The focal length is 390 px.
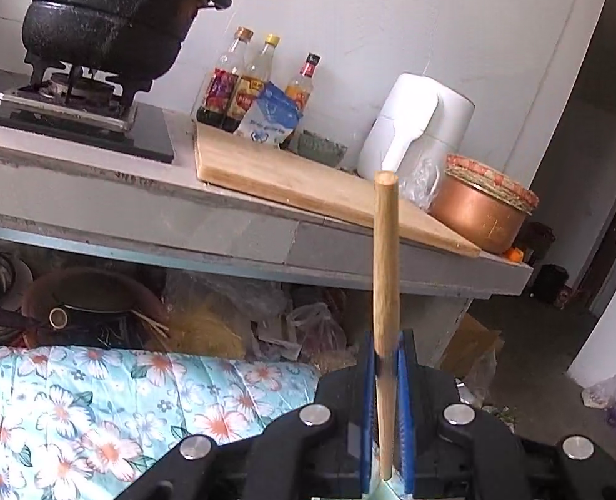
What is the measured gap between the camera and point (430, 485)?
62mm

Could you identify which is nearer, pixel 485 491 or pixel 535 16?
pixel 485 491

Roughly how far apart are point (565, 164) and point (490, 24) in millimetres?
4019

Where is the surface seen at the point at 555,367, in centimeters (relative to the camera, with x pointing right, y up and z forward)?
(174.1, -87.3, 225.4)

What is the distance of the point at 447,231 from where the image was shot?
23.75 inches

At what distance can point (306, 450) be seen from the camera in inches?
2.72

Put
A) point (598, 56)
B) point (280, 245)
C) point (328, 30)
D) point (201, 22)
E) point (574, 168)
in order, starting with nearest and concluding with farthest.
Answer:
point (280, 245), point (201, 22), point (328, 30), point (598, 56), point (574, 168)

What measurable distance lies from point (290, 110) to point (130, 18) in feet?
1.674

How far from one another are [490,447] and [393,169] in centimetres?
82.0

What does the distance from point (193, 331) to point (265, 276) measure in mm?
277

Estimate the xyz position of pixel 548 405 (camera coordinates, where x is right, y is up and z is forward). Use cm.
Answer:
(130.6, -89.9, 171.7)

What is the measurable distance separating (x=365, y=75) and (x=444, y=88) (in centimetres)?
26.2

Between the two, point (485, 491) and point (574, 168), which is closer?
point (485, 491)

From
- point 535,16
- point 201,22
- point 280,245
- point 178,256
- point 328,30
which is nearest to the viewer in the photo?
point 178,256

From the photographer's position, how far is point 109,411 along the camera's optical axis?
37.6cm

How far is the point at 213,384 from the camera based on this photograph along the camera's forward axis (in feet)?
1.562

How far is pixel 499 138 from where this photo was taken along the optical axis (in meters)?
1.306

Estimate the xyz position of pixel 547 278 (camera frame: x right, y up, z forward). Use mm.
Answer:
(2827, -348, 3922)

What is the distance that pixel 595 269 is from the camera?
12.444 feet

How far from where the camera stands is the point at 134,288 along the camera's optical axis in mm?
713

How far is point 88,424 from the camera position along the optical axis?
0.346m

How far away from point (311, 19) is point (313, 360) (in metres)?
0.814

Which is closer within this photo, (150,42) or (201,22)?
(150,42)
